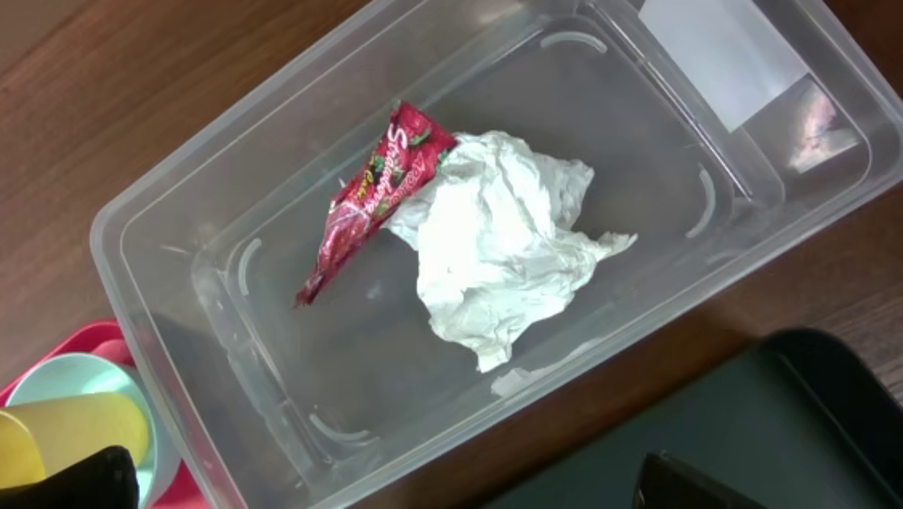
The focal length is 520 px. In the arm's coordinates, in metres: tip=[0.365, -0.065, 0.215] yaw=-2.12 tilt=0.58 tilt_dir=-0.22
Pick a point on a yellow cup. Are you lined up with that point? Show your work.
Yellow cup: pixel (31, 439)
Going straight down, the gripper lands at: (463, 384)
Gap right in the picture: about -0.211 m
Gap up in the picture: about -0.026 m
Picture right, in the arm's axes = (cos(yaw), sin(yaw)) = (cos(-2.12), sin(-2.12)) = (-0.522, -0.853)
Picture up, in the arm's axes = (-sin(yaw), cos(yaw)) = (0.853, -0.522)
Move = gap right * picture right + gap up * picture up = -0.211 * (-0.522, -0.853) + (-0.026) * (0.853, -0.522) = (0.088, 0.194) m
Target = tip + move = (0.365, -0.065) + (0.088, 0.194) = (0.453, 0.129) m
Distance to move = sqrt(0.088^2 + 0.194^2) = 0.213 m
Lined up (within 0.02 m)? 0.213 >= 0.02, so no
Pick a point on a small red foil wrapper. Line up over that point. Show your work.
Small red foil wrapper: pixel (416, 145)
Going straight down, the gripper lands at: (463, 384)
Gap right in the picture: about -0.023 m
Gap up in the picture: about 0.135 m
Picture right, in the arm's axes = (cos(yaw), sin(yaw)) = (cos(-2.12), sin(-2.12)) = (-0.522, -0.853)
Picture up, in the arm's axes = (-sin(yaw), cos(yaw)) = (0.853, -0.522)
Move = gap right * picture right + gap up * picture up = -0.023 * (-0.522, -0.853) + 0.135 * (0.853, -0.522) = (0.127, -0.051) m
Target = tip + move = (0.365, -0.065) + (0.127, -0.051) = (0.492, -0.116) m
Distance to move = sqrt(0.127^2 + (-0.051)^2) = 0.137 m
Lined up before the move (within 0.02 m)? 0.137 >= 0.02, so no
